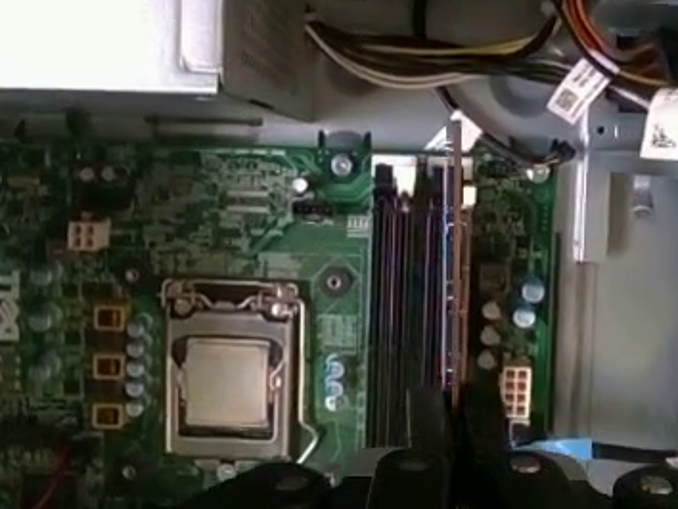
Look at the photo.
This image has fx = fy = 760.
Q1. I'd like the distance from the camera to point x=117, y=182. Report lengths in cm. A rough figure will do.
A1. Roughly 28 centimetres

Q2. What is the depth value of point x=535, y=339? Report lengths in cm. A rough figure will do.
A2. Roughly 28 centimetres

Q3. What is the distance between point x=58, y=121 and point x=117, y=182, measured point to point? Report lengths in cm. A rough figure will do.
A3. Roughly 3 centimetres

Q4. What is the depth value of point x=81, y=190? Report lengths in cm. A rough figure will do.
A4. Roughly 29 centimetres

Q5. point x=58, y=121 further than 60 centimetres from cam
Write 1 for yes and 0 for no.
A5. 0

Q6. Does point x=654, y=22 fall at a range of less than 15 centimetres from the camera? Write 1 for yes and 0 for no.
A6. 0

